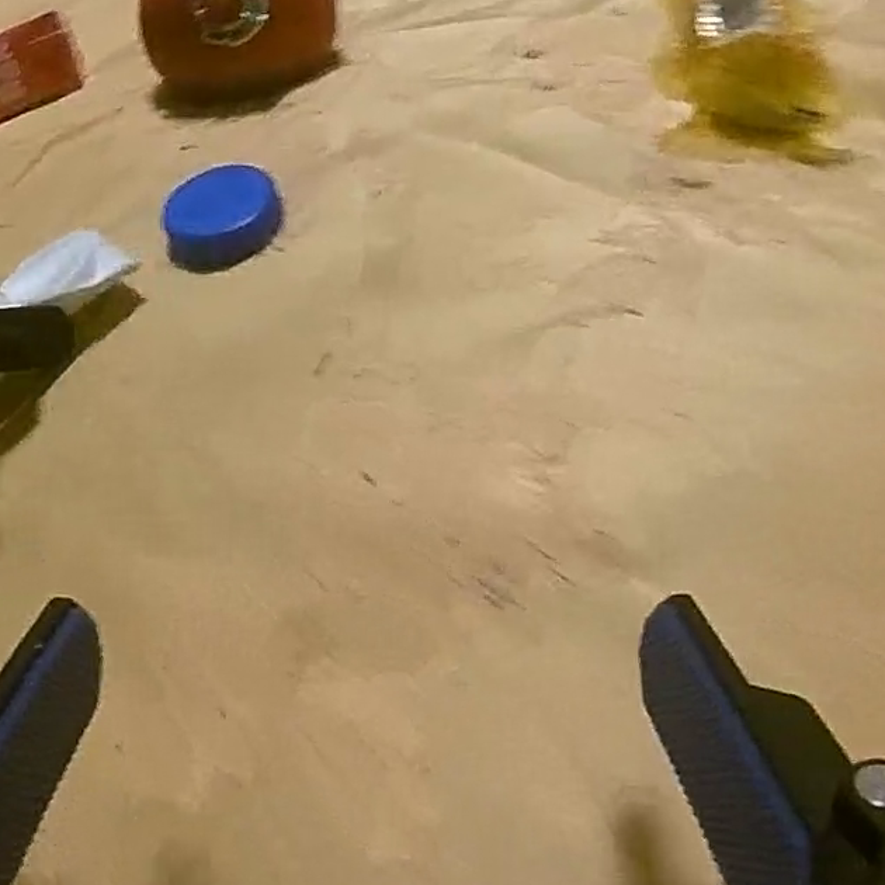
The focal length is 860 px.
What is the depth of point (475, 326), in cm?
20.5
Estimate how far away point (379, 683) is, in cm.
14.7
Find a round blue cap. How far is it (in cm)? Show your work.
Position in the image: (224, 217)
Endpoints: (165, 235), (280, 197)
Size in pixels = √((280 - 165)² + (235 - 197)²) = 121 px
Real size ≈ 3.4 cm
Distance = focal length · real size / size in pixels = 860 · 3.4 / 121 = 24.2 cm
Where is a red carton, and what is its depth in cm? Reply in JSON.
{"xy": [28, 65], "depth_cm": 32.1}
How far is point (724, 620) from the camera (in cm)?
14.1
